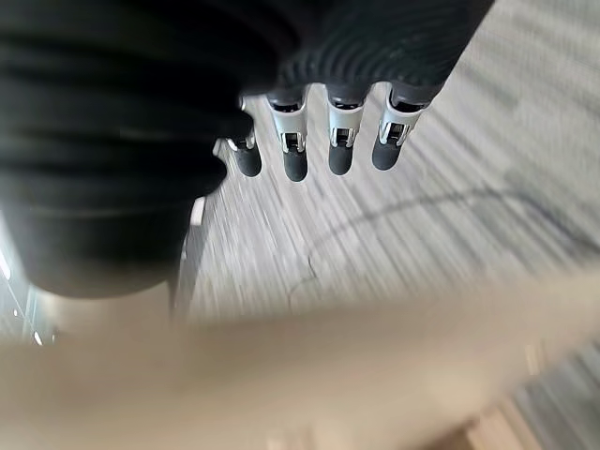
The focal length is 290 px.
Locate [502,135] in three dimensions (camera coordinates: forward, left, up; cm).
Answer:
(68.6, -50.5, 24.1)

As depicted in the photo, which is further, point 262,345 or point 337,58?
point 262,345

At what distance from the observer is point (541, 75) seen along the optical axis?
2.047ft

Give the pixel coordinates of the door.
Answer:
(280, 367)

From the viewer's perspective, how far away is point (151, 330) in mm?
83

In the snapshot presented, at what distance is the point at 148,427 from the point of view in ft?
0.260

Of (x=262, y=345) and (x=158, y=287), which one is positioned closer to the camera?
(x=158, y=287)

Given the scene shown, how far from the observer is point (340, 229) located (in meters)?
1.150

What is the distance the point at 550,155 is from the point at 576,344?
693 millimetres

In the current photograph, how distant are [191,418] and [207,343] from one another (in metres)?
0.020

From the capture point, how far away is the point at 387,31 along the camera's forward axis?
0.184 ft

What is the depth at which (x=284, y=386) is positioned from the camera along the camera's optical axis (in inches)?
3.86

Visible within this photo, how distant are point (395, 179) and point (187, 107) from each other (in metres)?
0.974

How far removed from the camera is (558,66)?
598 mm

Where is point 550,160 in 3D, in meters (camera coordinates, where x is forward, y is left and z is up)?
(0.609, -0.552, 0.163)

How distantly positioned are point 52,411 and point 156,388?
0.89 inches

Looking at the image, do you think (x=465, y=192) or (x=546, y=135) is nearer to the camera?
(x=546, y=135)

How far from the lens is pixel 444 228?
796mm
